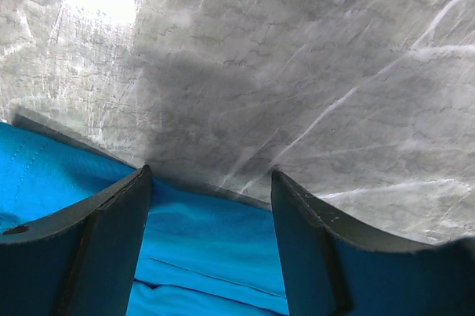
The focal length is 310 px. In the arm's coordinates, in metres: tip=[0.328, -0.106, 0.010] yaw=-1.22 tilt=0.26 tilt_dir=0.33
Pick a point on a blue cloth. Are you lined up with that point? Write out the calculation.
Blue cloth: pixel (209, 270)
Going straight down, the gripper lands at: (211, 172)
Offset right in the picture ≈ -0.001 m
Offset up in the picture ≈ -0.073 m
Picture right, in the arm's axes = (cos(yaw), sin(yaw)) = (cos(-1.22), sin(-1.22)) = (0.344, -0.939)
Picture up, in the arm's axes = (-sin(yaw), cos(yaw)) = (0.939, 0.344)
Move = offset right × picture right + offset up × picture up = -0.001 × (0.344, -0.939) + (-0.073) × (0.939, 0.344) = (-0.069, -0.024) m
Target = tip + move = (0.328, -0.106) + (-0.069, -0.024) = (0.259, -0.130) m
Distance to move = √((-0.069)² + (-0.024)²) = 0.073 m
Lined up (within 0.02 m)? 0.073 ≥ 0.02, so no
